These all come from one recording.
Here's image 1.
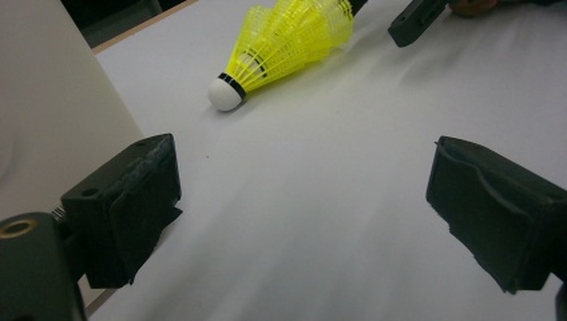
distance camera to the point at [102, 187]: 6.7 cm
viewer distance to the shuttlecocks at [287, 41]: 23.9 cm
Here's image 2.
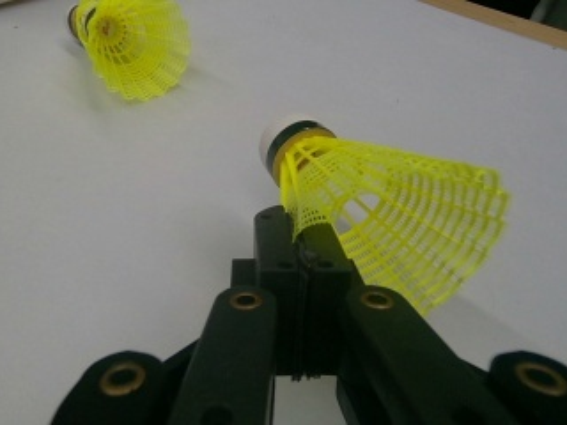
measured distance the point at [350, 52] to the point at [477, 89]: 9.6 cm
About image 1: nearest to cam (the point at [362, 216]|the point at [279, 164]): the point at [362, 216]
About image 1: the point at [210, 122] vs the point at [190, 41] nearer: the point at [210, 122]
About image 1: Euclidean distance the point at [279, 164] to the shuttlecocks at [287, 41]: 11.2 cm
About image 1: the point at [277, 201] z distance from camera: 16.9 cm
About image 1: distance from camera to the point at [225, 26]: 38.1 cm
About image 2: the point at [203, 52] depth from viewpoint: 28.5 cm
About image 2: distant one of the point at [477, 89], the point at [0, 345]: the point at [477, 89]
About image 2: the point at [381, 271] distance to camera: 14.6 cm
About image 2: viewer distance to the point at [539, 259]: 18.9 cm
